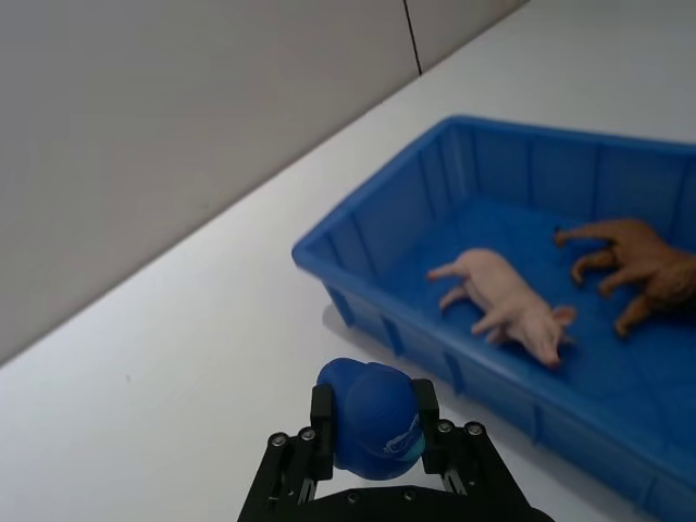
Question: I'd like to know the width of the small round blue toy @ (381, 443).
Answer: About 3.0 centimeters

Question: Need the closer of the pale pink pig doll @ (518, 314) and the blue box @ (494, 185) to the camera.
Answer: The pale pink pig doll

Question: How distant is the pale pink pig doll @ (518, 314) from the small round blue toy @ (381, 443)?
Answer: About 11.7 centimeters

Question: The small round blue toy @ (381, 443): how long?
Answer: About 4.3 centimeters

